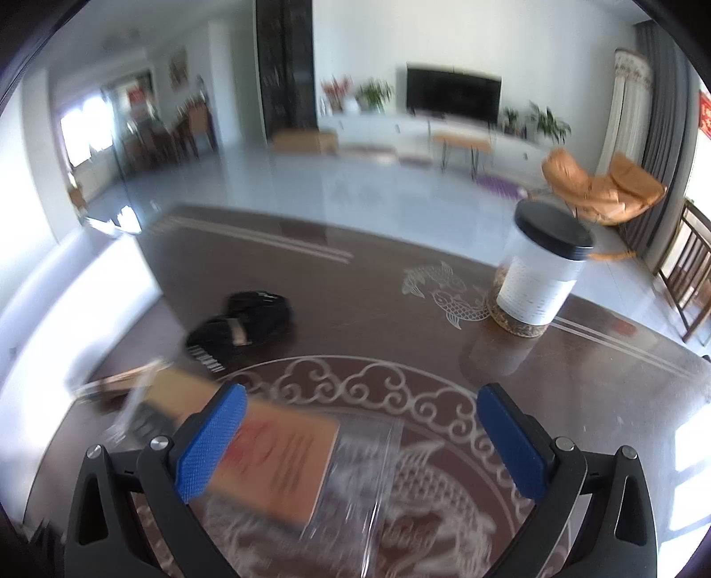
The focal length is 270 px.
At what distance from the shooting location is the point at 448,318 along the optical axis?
26.2cm

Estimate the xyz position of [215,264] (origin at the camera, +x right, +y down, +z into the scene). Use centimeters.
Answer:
(-19.7, -5.6, 33.2)

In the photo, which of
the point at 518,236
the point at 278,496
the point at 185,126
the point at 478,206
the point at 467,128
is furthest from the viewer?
the point at 185,126

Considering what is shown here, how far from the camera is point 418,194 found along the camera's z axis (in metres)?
1.829

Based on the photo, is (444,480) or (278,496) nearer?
(278,496)

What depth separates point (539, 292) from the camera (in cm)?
19.8

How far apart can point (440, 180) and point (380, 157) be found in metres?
0.666

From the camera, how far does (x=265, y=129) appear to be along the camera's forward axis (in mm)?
2827

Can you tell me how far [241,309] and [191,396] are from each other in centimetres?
9.5

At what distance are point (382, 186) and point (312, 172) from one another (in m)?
0.709

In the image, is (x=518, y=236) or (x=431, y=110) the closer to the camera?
(x=518, y=236)

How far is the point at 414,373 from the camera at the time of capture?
0.220 m

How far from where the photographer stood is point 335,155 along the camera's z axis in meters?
2.454

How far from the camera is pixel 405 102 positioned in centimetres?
212.4

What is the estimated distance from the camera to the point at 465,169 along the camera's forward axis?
7.003 feet

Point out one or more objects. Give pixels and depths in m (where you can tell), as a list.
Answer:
- clear plastic bag (355, 471)
- dark-lidded jar (538, 271): 0.189 m

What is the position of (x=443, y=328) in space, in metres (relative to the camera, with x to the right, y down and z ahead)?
(0.080, 0.022, 0.253)

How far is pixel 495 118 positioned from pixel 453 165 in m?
0.654
